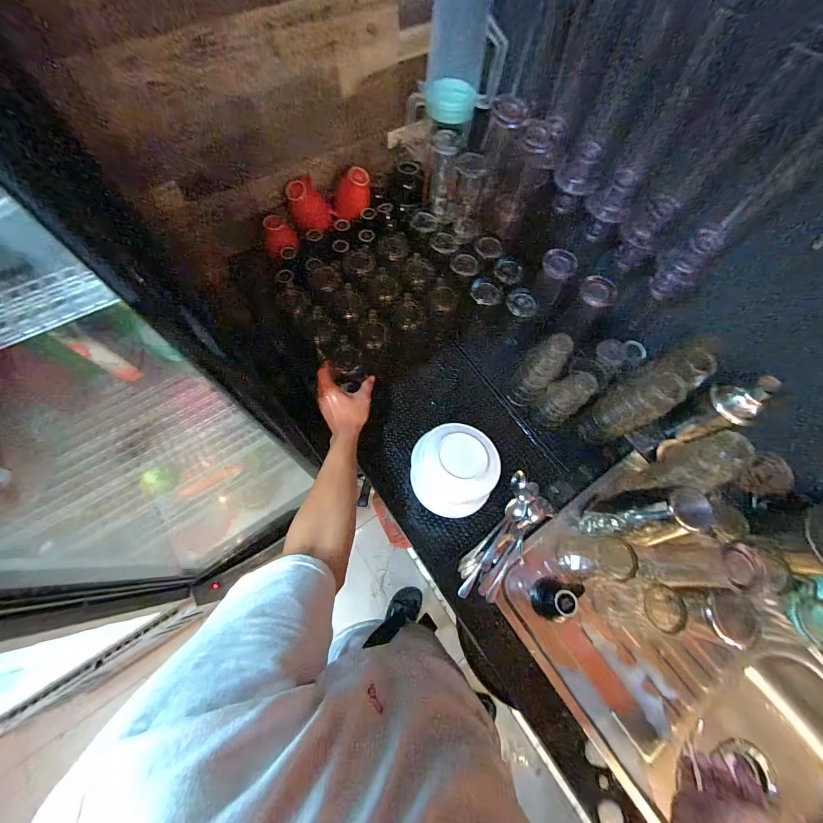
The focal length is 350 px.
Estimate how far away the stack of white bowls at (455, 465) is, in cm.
62.5
